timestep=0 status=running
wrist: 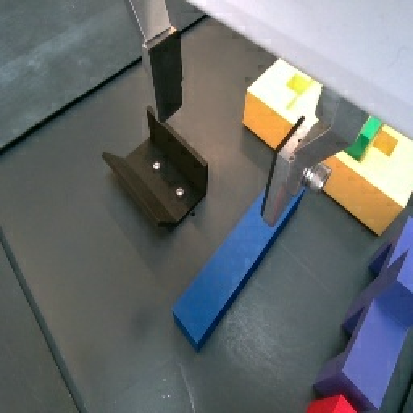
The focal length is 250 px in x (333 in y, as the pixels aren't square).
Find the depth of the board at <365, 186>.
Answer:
About 30.6 centimeters.
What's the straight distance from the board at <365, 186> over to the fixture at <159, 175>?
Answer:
About 27.0 centimeters.
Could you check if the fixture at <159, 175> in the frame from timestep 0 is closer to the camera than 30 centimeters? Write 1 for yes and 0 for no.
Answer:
0
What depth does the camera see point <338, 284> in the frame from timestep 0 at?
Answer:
About 30.1 centimeters.
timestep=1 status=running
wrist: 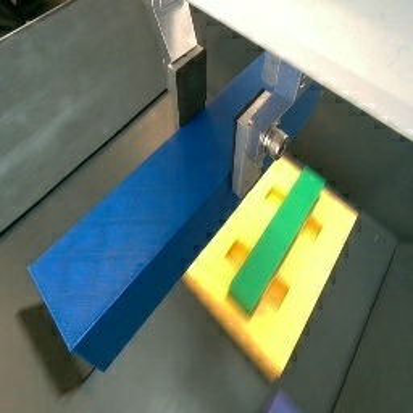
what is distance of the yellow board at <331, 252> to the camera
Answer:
About 37.4 centimeters.
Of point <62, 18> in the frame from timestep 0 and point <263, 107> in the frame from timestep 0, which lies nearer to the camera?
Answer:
Point <263, 107> in the frame from timestep 0.
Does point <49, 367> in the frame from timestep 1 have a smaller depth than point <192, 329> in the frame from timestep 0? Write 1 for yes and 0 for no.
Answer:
0
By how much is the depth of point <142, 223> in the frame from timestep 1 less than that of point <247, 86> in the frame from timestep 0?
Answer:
34.7 centimeters.
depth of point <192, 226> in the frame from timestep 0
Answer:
About 33.5 centimeters.
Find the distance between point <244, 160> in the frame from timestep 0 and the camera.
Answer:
About 38.5 centimeters.
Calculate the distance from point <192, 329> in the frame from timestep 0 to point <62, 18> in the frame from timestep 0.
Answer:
About 44.2 centimeters.
